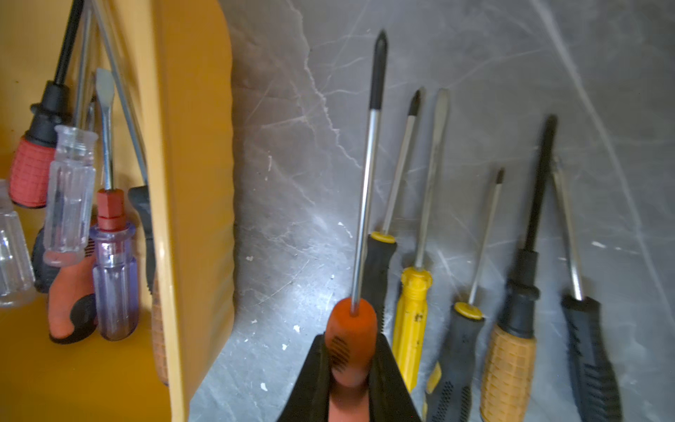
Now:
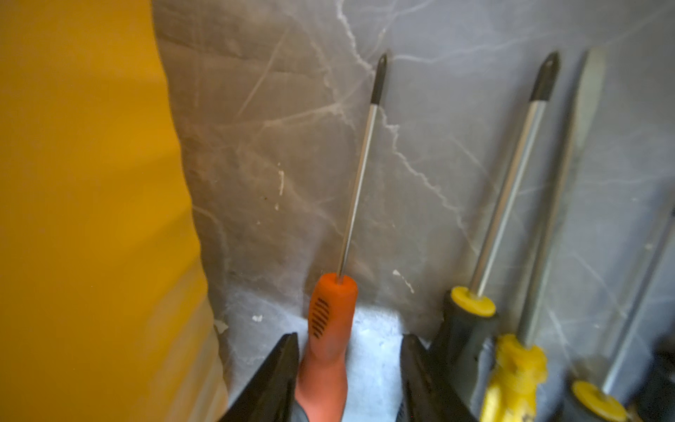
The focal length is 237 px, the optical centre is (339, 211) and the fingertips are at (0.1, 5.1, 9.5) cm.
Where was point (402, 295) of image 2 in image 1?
[344, 240]
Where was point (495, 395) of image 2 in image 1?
[400, 304]
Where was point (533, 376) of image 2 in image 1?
[420, 286]
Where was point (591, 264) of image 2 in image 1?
[459, 218]
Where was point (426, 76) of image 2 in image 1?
[354, 101]
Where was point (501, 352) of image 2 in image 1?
[404, 274]
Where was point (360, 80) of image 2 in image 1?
[317, 102]
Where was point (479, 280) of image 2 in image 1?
[387, 224]
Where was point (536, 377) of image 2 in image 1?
[421, 286]
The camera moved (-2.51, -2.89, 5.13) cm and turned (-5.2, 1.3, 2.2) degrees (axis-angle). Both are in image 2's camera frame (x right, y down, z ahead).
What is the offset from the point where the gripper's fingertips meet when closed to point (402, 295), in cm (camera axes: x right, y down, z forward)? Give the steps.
Match in image 1: (344, 240)
Lens distortion: small
With the camera's turn undone = (344, 240) rotated by (5.2, -1.3, -2.2) degrees = (339, 218)
Parallax in y = 218 - 295 = -77 px
Pixels from centre = 218 - 211 = 7 px
Depth = (focal length × move down - pixels from centre × move ahead) / parallax = (237 × (-2.89) - 7 × 5.13) / (-77) = (-684.93 - 35.91) / (-77) = -720.84 / (-77) = 9.4 cm
Right of the camera ≈ 2.5 cm
Down from the camera ≈ 3.1 cm
Offset = (right, down, depth) - fingertips = (2.5, 3.1, 9.4) - (0.1, 5.1, 9.5) = (2.4, -2.0, -0.1) cm
Between the fingers? no
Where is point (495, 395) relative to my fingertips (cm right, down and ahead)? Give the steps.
Match in image 1: (400, 304)
Lens distortion: small
With the camera's turn undone = (400, 304) rotated by (5.2, -1.3, -2.2) degrees = (396, 277)
Parallax in y = 277 - 395 = -118 px
Pixels from centre = 277 - 211 = 66 px
Depth = (focal length × move down - pixels from centre × move ahead) / parallax = (237 × (-2.89) - 66 × 5.13) / (-118) = (-684.93 - 338.58) / (-118) = -1023.51 / (-118) = 8.7 cm
Right of the camera ≈ 5.7 cm
Down from the camera ≈ 6.3 cm
Offset = (right, down, depth) - fingertips = (5.7, 6.3, 8.7) - (0.1, 5.1, 9.5) = (5.6, 1.2, -0.8) cm
Between the fingers? no
